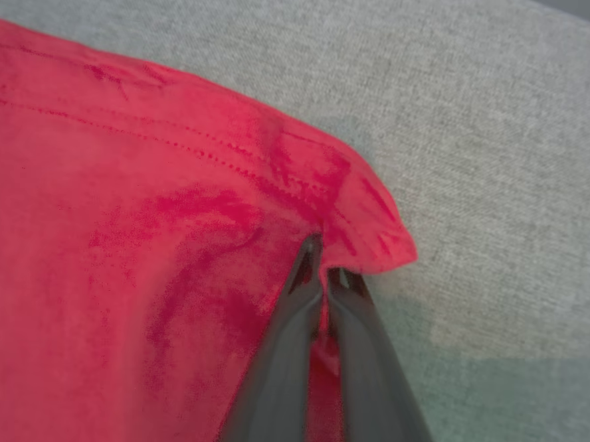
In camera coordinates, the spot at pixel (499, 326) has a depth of 8.8 centimeters.
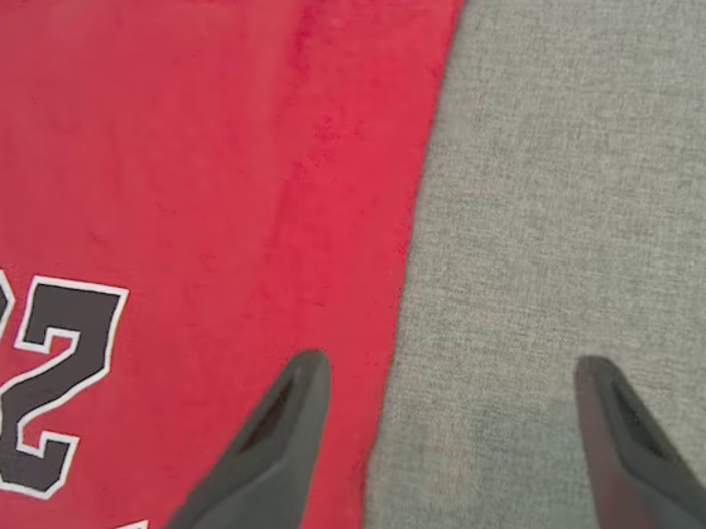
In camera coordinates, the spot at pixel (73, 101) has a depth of 27.3 centimeters.
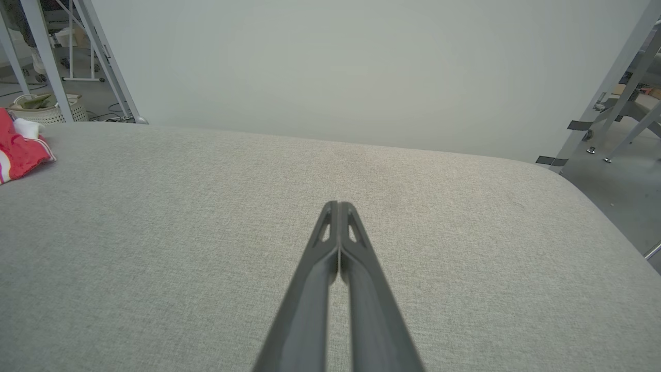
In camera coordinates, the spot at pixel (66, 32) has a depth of 188.9 centimeters.
